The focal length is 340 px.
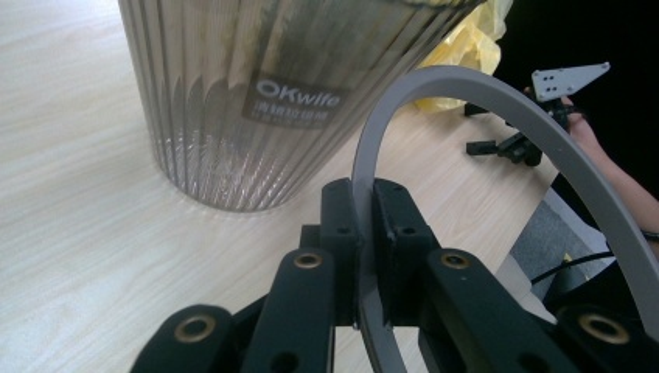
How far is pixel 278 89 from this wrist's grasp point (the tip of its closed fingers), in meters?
0.080

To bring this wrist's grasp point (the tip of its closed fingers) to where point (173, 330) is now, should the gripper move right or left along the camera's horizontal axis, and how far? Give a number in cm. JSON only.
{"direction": "left", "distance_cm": 3.6}

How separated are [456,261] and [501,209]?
471mm

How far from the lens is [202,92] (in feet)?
0.582

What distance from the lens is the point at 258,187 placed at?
274 millimetres

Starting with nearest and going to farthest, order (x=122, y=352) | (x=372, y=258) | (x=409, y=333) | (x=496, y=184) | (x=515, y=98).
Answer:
(x=372, y=258) → (x=515, y=98) → (x=122, y=352) → (x=409, y=333) → (x=496, y=184)

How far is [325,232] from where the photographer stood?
79 mm

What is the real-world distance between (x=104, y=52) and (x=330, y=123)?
29.2 centimetres

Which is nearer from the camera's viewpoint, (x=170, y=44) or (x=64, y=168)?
(x=170, y=44)

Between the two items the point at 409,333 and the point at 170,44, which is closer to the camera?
the point at 170,44

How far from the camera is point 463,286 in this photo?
6.3 centimetres

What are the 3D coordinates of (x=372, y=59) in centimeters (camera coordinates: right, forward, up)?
(1.9, 15.2, 5.7)

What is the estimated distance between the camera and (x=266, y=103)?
0.565 feet

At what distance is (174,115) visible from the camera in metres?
0.210

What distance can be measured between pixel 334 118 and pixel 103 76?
276mm

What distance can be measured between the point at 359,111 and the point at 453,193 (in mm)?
307

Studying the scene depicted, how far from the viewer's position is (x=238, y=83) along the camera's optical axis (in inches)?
6.42

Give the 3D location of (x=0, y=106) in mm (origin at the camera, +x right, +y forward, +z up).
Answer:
(-279, 285, 68)

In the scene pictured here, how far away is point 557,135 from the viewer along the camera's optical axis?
0.626 feet

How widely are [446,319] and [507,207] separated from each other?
49.3cm

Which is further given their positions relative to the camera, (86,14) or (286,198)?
(86,14)

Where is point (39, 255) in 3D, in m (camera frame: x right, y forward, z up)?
(-0.219, 0.252, -0.052)

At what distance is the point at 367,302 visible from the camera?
8.9 centimetres

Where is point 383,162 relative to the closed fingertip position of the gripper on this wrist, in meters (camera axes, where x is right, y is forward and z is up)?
(0.059, 0.320, 0.039)

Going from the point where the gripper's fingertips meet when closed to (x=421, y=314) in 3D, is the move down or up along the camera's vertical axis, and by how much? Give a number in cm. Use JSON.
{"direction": "down", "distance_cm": 2.3}

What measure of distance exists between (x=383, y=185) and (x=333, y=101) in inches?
3.42

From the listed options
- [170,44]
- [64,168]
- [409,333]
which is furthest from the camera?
[409,333]
